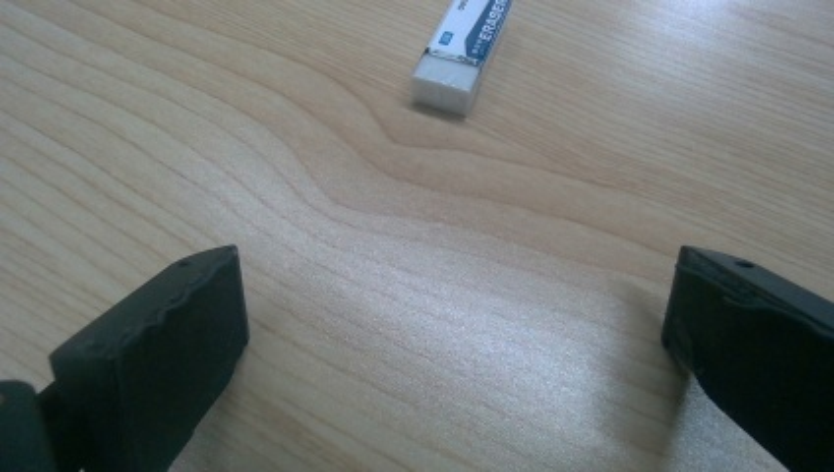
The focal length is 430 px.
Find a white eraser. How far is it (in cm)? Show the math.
Pixel: (467, 48)
Endpoints: (430, 39), (487, 61)
Span in pixels = √((487 - 430)² + (61 - 39)²) = 61 px
True span ≈ 1.8 cm
Depth = focal length · true span / span in pixels = 430 · 1.8 / 61 = 12.7 cm
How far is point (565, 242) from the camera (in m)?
0.107
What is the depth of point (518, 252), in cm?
10.6
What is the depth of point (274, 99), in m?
0.129
